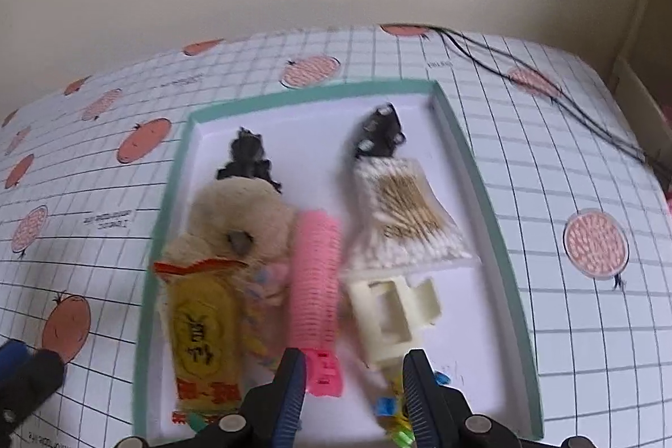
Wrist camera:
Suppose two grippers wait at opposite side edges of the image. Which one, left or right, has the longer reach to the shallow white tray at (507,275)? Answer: left
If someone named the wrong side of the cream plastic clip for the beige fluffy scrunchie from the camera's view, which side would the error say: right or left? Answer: right
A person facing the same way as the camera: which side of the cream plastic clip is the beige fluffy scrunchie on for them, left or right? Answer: left
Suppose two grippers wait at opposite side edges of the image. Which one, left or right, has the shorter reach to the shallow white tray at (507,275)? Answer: right
